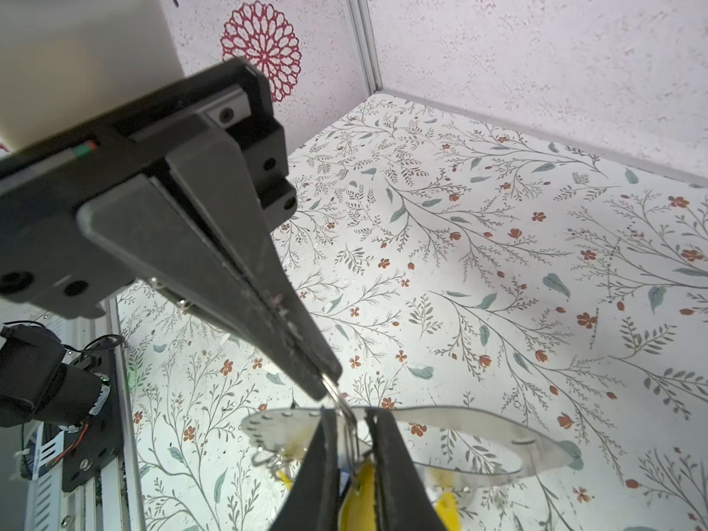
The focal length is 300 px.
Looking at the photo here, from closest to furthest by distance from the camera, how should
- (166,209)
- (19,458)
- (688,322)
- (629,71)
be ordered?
(166,209)
(688,322)
(629,71)
(19,458)

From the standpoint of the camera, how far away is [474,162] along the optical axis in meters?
0.482

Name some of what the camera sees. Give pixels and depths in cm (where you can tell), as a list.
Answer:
- yellow key (360, 499): 7.9 cm
- small split ring (343, 402)
- keyring (464, 439)

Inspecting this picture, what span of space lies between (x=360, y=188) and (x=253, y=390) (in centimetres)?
34.5

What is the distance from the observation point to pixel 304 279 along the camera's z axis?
17.59 inches

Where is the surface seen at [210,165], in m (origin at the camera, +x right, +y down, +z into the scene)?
(-0.043, -0.028, 0.088)

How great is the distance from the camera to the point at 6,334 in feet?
1.125

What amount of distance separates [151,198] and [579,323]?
1.214 feet

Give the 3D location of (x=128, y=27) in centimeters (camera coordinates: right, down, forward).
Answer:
(-6.3, -6.2, 8.2)

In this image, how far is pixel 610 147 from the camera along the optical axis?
439 mm

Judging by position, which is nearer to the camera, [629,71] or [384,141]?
[629,71]

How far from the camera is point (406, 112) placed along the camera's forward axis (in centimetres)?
63.6

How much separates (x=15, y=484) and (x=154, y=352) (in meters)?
0.202

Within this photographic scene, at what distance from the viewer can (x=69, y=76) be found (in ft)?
0.262

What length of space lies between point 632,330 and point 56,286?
414 millimetres

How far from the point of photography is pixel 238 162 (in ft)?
0.302

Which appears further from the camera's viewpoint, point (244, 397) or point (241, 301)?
point (244, 397)

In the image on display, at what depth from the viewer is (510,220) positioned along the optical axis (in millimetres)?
400
